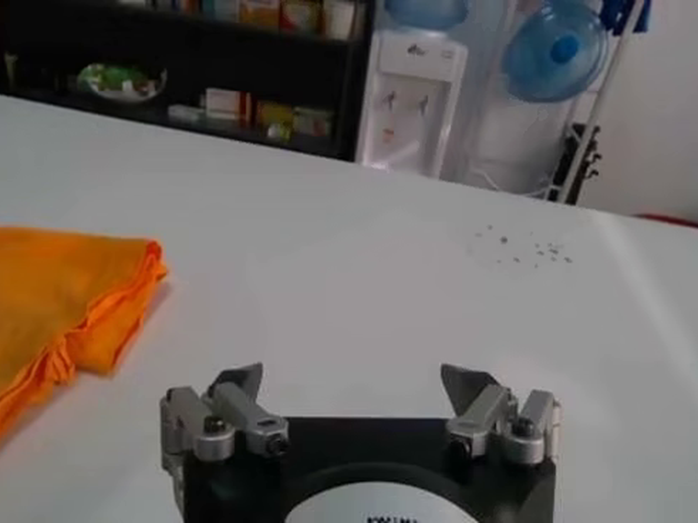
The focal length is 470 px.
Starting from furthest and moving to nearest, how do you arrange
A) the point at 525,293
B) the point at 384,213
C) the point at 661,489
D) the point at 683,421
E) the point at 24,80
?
1. the point at 24,80
2. the point at 384,213
3. the point at 525,293
4. the point at 683,421
5. the point at 661,489

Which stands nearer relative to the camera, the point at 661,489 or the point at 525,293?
the point at 661,489

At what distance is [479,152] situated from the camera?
6.144 feet

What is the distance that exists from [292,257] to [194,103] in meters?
1.815

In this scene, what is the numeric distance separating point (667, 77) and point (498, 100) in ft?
1.897

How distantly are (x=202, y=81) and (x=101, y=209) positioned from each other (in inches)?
66.13

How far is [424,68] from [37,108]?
1.086 m

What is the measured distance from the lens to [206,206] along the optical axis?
516 millimetres

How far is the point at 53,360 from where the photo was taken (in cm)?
27.4

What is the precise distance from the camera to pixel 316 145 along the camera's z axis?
1.778 m

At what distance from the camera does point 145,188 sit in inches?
21.05

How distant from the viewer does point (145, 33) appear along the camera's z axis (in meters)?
1.901

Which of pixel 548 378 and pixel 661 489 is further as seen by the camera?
pixel 548 378

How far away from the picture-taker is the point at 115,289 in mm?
329

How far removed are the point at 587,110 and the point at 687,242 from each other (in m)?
1.359

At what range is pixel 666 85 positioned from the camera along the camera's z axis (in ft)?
5.614

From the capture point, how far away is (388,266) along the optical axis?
0.460 m

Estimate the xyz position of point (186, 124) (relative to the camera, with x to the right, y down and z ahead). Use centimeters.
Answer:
(-63.4, -53.4, 179.2)

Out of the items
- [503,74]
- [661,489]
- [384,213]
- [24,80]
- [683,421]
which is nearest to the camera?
[661,489]

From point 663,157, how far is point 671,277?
5.324 feet

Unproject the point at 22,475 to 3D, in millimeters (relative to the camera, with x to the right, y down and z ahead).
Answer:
(-172, 113, 236)

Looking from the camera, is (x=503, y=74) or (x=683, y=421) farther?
(x=503, y=74)

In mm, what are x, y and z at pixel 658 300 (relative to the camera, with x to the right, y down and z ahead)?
(307, 39, 471)
